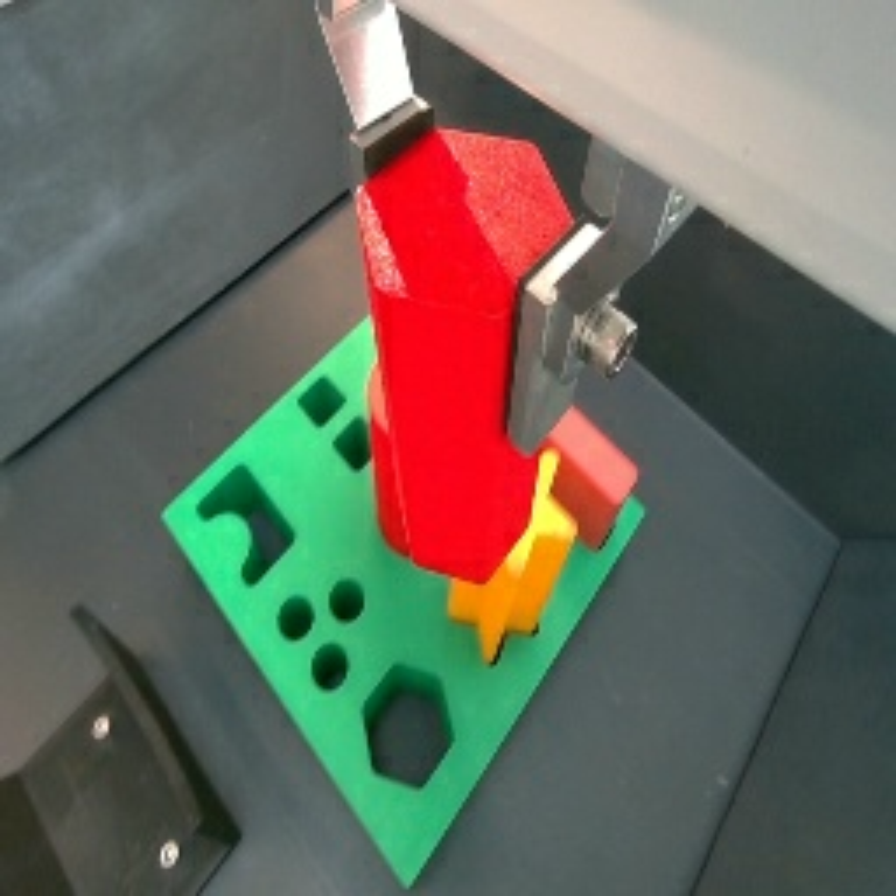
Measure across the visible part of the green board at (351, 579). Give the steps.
Physical span ≈ 23.5 cm
Opposite edges: (200, 478), (526, 697)
Apparent span = √((526 − 200)² + (697 − 478)²) = 393 px
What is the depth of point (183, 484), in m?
0.42
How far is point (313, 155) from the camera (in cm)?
53.6
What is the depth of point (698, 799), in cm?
34.5
